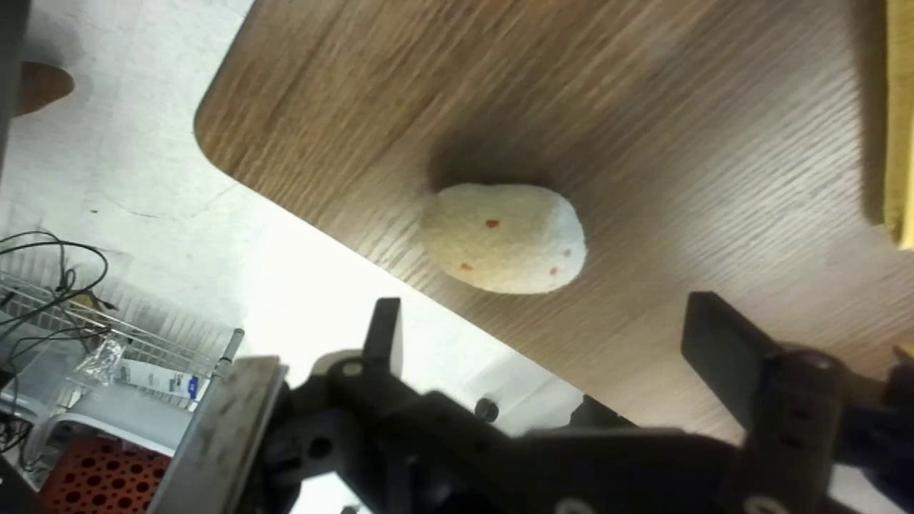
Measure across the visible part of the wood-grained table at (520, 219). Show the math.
Real span ≈ 21.9 cm
Opposite edges: (303, 219), (880, 219)
Span in pixels = 880 - 303 = 577 px
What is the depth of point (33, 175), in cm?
102.6
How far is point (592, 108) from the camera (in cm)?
17.4
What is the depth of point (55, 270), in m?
1.167
